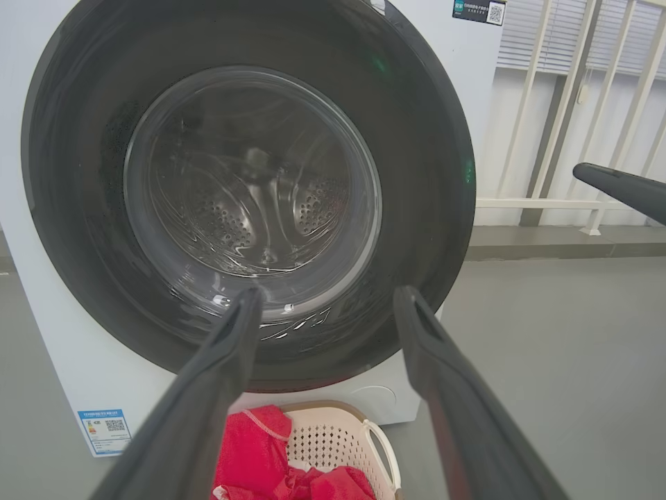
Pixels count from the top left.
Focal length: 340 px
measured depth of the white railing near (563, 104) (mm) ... 1300
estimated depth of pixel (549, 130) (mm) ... 1359
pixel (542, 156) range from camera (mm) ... 1385
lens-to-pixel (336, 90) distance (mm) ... 379
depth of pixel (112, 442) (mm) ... 532
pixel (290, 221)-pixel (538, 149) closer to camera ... pixel (290, 221)
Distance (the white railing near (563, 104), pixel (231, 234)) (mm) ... 1424
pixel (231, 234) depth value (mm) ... 465
